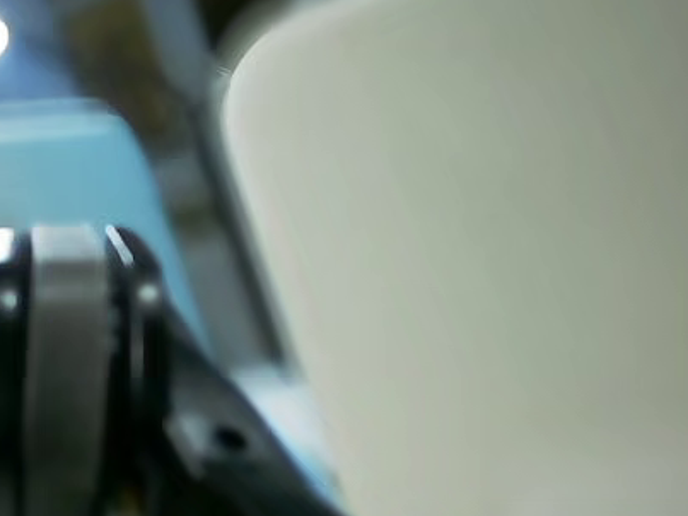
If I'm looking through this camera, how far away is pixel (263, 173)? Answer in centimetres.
64.6 centimetres
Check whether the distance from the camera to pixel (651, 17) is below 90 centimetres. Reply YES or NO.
YES
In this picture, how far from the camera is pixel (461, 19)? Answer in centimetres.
63.2 centimetres
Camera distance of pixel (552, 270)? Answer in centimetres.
66.6 centimetres
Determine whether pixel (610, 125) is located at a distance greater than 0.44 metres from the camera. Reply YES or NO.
YES
